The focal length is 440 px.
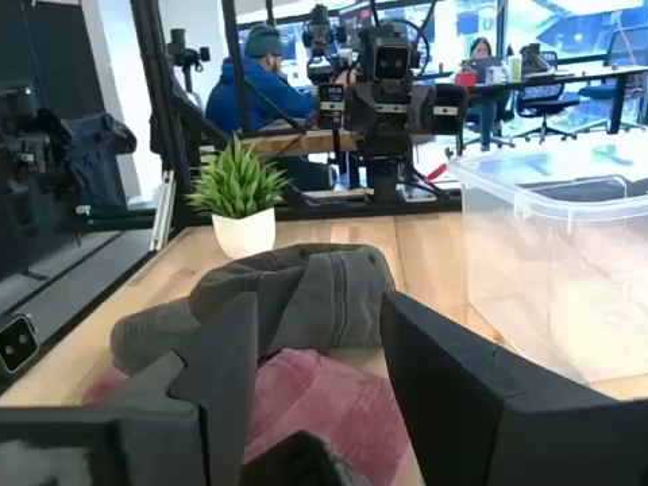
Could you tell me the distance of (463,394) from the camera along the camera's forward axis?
69mm

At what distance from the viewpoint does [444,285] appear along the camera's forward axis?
510 millimetres

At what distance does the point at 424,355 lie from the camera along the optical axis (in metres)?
0.082

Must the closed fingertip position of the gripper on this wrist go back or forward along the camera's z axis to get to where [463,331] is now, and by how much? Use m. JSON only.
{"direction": "back", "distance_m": 0.026}

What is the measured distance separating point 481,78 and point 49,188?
13.223 feet

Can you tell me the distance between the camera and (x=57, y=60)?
9.974ft

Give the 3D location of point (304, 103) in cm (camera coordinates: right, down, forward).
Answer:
(-9.3, -64.3, 202.4)

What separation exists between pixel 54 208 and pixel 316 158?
119.8 cm

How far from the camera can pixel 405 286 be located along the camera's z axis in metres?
0.515

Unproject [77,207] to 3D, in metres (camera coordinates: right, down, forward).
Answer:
(-0.484, -0.070, 0.822)

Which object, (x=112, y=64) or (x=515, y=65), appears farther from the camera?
(x=515, y=65)

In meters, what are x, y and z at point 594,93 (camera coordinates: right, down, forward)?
(2.393, -1.324, 4.090)

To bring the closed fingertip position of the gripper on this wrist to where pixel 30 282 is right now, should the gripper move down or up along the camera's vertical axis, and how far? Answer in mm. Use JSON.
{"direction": "down", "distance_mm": 243}

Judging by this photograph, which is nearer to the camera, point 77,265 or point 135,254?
point 135,254

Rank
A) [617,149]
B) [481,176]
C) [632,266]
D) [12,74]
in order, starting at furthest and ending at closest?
[12,74] → [617,149] → [481,176] → [632,266]

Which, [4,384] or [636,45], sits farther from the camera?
[636,45]

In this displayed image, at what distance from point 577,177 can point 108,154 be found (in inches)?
31.80

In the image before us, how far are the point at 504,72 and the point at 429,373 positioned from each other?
14.849 ft

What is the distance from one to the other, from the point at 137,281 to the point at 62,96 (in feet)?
10.669

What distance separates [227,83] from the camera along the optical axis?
2.036 m

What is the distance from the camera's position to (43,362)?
41.6 cm

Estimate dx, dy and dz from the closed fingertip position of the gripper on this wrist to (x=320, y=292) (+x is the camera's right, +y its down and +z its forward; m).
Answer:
(-0.005, 0.023, 0.268)

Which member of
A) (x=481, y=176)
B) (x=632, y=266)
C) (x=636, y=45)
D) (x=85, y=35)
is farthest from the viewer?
(x=636, y=45)

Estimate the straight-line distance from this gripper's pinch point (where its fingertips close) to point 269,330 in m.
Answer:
0.268

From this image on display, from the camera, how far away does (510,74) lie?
13.253ft

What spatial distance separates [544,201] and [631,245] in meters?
0.058

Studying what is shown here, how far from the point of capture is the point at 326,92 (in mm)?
559
